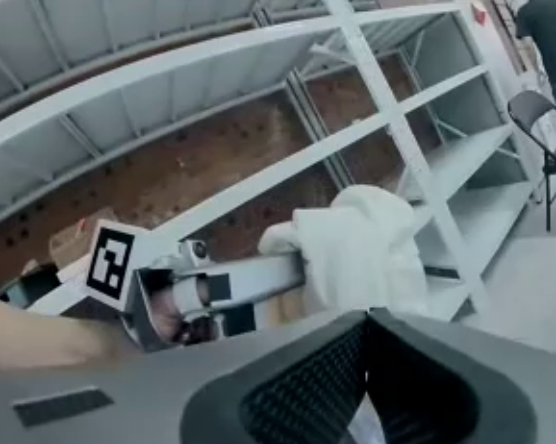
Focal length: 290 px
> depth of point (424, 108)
182.2 cm
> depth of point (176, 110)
119.0 cm
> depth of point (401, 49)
171.4 cm
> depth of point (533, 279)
101.0 cm
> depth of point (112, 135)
109.0 cm
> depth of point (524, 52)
235.5 cm
